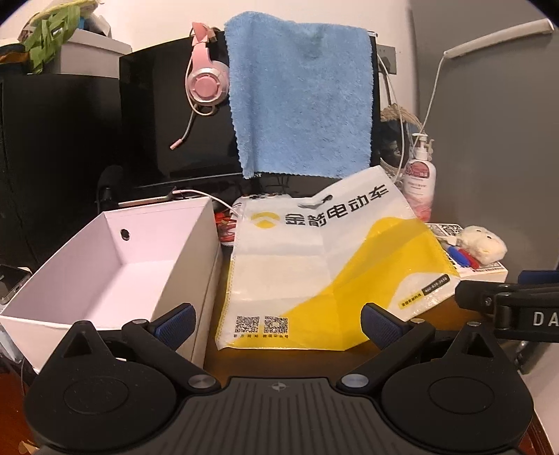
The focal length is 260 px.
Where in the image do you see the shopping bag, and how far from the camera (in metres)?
[314, 265], 0.378 metres

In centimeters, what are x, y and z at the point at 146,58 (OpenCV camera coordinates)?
(-30.0, -42.0, 41.5)

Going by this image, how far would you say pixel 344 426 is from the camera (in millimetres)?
44

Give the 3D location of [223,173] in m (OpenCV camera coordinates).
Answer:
(-0.126, -0.159, 0.555)

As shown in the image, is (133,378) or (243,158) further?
(243,158)

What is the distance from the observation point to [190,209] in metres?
0.388

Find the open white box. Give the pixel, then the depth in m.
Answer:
(115, 265), 0.407 m

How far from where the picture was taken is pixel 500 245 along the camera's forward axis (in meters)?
0.302

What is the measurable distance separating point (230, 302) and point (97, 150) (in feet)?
1.433

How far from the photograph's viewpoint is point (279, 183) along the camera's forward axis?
635 millimetres

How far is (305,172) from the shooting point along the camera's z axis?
561 mm

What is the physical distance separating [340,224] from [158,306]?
0.326m

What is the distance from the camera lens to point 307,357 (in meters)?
0.256

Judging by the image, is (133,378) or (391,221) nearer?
(133,378)

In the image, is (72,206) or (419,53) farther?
(419,53)

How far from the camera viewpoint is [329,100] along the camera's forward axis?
1.593 feet

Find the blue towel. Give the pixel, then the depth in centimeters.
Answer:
(300, 104), 48.3 centimeters

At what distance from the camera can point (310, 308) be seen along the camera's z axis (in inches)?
12.40

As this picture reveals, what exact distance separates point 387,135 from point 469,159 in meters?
0.242

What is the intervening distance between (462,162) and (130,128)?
73.2 cm
